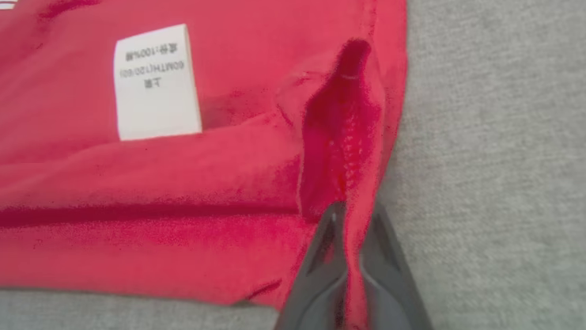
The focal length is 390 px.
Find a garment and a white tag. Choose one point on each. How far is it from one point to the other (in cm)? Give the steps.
Garment: pixel (35, 198), depth ≈ 13.5 cm
White tag: pixel (154, 79), depth ≈ 11.8 cm
Gap across the image ≈ 6.3 cm
Depth gap = 13.5 − 11.8 = 1.7 cm
Distance = √(gap across the image² + depth gap²) = √(6.3² + 1.7²) = 6.5 cm
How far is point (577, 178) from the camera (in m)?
0.092
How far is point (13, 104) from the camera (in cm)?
19.5
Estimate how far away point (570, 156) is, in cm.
9.5
